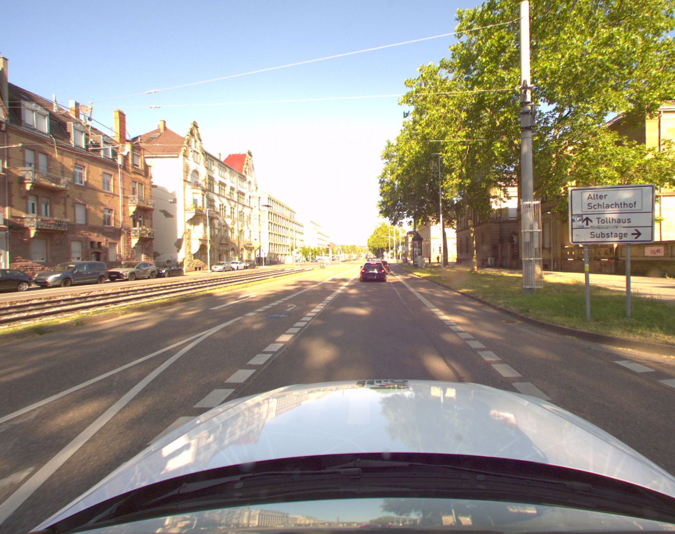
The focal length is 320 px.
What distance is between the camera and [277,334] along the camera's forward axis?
23.0 feet

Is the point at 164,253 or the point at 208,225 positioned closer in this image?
the point at 164,253

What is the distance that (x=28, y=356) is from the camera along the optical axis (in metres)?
5.93

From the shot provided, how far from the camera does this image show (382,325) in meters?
7.46

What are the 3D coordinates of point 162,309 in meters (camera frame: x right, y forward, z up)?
(-5.39, 10.89, -1.31)

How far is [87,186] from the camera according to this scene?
32619 mm

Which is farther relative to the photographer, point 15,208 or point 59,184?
point 59,184

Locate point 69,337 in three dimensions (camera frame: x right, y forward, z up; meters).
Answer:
(-5.33, 7.26, -1.39)

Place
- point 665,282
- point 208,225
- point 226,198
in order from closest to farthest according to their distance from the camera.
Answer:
point 665,282, point 208,225, point 226,198

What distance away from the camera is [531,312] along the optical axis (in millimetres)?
7637

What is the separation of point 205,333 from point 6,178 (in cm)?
2906

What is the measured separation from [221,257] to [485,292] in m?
53.0

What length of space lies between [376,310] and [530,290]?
5590 mm

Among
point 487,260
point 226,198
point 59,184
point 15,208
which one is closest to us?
point 15,208

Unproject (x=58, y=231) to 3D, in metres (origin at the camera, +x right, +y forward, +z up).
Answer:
(-22.11, 28.88, 2.85)

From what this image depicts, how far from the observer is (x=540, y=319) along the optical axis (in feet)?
22.9

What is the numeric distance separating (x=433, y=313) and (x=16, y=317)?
44.2 ft

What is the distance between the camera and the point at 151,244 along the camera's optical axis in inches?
1602

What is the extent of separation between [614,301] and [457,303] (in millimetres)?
4443

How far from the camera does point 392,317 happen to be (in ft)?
27.9

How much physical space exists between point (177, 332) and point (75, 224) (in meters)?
31.1

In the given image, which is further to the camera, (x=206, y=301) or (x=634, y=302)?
(x=206, y=301)

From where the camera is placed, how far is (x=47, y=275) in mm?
24668
